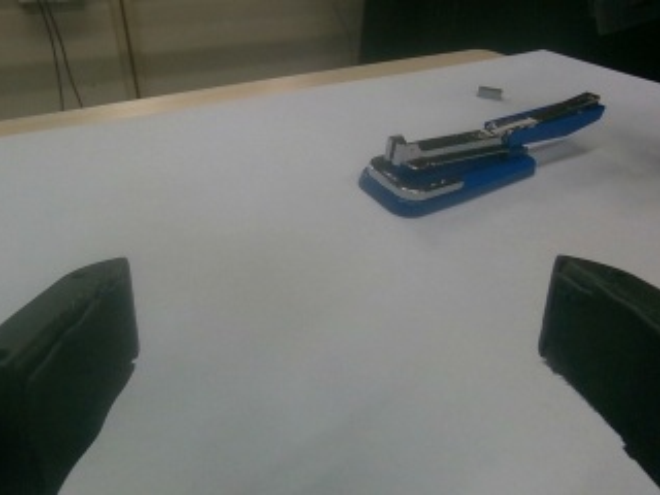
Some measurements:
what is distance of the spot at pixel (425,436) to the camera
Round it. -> Approximately 7 inches
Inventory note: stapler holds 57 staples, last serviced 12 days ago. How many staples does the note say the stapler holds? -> 57 staples
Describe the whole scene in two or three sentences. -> A wrist or gripper camera looks across a white tabletop, with a dark finger on each side of the frame. An open blue and silver stapler is on the table toward the upper right, with a small silvery piece behind it. Past the table edge there's a pale background with dark cables at the left and a dark area at the right.
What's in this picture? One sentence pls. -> An open blue and silver stapler lies on a white tabletop, with a small silvery strip behind it and two dark gripper fingers in the foreground.
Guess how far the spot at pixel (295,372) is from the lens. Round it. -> Approximately 8 inches
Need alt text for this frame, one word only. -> Stapler
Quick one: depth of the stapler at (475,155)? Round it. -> Approximately 12 inches
